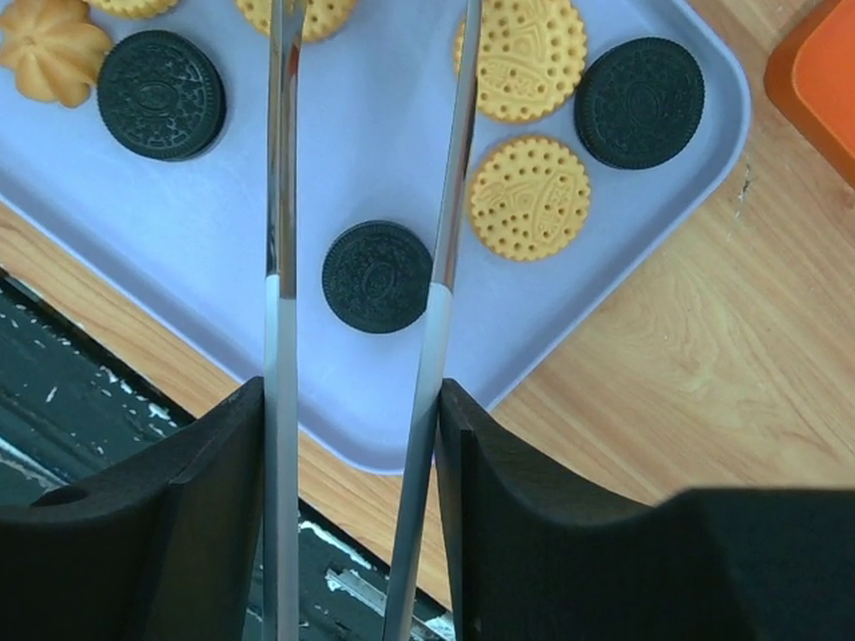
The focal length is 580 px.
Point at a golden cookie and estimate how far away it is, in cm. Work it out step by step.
Location: (529, 186)
Opposite edges: (529, 136), (529, 259)
Size in pixels = 259 − 136 = 123 px
True size ≈ 4.7 cm
Distance = focal length × true size / size in pixels = 580 × 4.7 / 123 = 22.2 cm
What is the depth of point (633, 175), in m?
0.23
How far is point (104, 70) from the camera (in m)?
0.21
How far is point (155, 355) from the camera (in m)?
0.26
